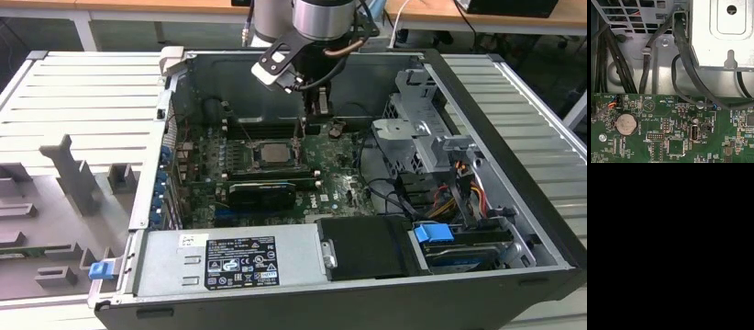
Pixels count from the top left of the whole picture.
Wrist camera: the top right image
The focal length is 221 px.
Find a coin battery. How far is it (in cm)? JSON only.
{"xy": [626, 123], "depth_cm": 21.0}
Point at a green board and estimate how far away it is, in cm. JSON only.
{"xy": [659, 108], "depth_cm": 21.6}
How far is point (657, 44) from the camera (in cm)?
23.0
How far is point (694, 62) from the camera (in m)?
0.141
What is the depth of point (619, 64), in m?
0.226
